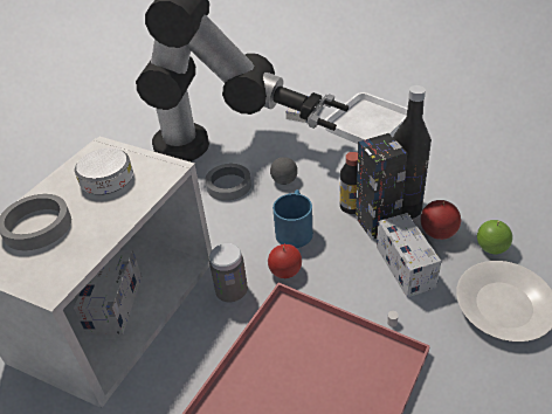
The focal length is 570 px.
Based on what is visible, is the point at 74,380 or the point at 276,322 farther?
the point at 276,322

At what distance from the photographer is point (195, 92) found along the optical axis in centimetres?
161.9

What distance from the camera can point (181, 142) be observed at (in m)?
1.376

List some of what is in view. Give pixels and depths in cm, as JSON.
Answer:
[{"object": "jar", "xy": [228, 273], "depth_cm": 101.7}, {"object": "mug", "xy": [295, 228], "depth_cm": 112.3}, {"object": "ball", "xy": [283, 171], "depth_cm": 126.2}]

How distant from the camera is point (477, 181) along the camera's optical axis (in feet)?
4.156

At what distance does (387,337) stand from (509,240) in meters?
0.315

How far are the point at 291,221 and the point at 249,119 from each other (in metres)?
0.484

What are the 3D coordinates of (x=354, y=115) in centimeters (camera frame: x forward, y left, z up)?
(148.7, -21.0, 24.5)

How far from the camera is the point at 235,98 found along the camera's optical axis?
51.30 inches

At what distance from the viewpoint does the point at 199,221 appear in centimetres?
106.5

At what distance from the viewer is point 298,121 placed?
1.485 metres

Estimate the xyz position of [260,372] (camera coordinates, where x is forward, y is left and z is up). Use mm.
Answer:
(965, 24, -271)

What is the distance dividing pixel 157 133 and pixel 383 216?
619 millimetres

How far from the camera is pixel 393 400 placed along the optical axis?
2.976 ft

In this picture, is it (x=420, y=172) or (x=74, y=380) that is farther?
(x=420, y=172)

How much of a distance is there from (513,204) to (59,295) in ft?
2.999

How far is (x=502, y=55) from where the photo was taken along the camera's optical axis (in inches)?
66.21

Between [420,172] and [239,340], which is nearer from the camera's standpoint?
[239,340]
